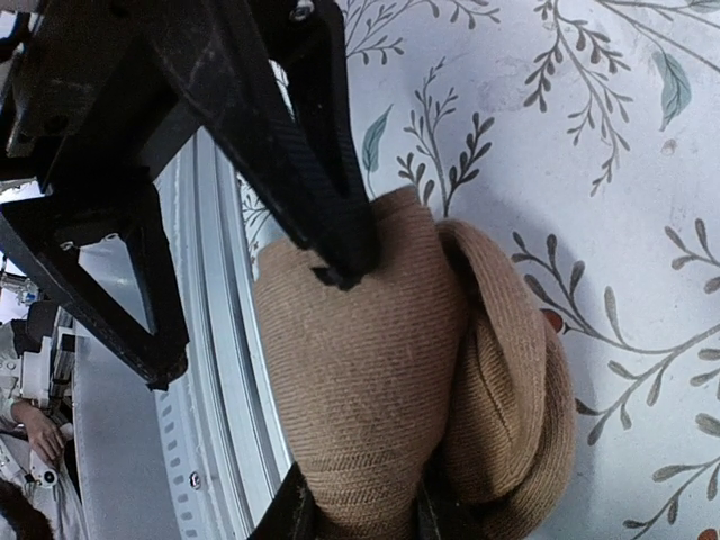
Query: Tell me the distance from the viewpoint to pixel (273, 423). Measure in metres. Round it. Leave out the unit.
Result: 0.14
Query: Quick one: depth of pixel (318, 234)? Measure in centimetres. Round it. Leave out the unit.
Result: 7
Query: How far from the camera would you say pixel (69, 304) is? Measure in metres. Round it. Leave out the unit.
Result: 0.09
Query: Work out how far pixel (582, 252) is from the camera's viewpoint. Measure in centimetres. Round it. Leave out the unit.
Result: 8
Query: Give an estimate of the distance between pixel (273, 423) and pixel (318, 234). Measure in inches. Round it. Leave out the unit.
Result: 4
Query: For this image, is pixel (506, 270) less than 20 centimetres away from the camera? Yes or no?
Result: yes
